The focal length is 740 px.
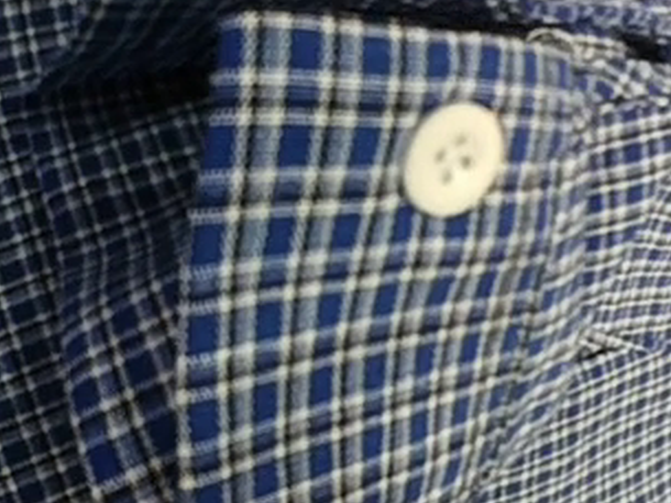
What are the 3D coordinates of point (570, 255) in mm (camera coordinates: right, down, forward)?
(36, 1, 109)

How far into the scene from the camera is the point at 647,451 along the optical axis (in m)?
0.18

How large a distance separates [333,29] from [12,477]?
0.313 feet

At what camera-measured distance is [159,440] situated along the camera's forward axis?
0.267 ft

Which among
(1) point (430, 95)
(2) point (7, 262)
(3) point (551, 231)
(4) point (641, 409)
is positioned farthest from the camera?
(4) point (641, 409)

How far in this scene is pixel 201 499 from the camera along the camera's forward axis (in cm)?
7.4

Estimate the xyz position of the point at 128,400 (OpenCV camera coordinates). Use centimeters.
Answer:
(-2.4, 1.8, 8.4)

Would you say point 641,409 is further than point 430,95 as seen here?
Yes

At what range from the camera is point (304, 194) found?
0.07m

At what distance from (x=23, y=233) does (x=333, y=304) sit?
0.226 feet

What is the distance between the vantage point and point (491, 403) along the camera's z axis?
9.9 cm

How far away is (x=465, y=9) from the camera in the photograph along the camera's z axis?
12.3 centimetres

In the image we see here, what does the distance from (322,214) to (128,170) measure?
0.199 feet

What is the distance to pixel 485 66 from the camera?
7.7cm

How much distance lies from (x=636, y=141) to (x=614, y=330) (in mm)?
61

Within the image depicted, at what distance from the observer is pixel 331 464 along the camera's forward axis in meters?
0.08

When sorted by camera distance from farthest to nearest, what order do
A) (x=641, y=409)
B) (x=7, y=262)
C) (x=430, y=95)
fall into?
1. (x=641, y=409)
2. (x=7, y=262)
3. (x=430, y=95)

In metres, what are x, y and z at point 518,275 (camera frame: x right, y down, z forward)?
(0.023, 0.003, 0.093)

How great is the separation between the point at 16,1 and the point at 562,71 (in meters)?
0.09

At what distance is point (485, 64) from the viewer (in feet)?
0.25

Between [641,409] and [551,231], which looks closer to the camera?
[551,231]

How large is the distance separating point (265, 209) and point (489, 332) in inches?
1.51

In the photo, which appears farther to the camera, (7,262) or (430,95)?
(7,262)
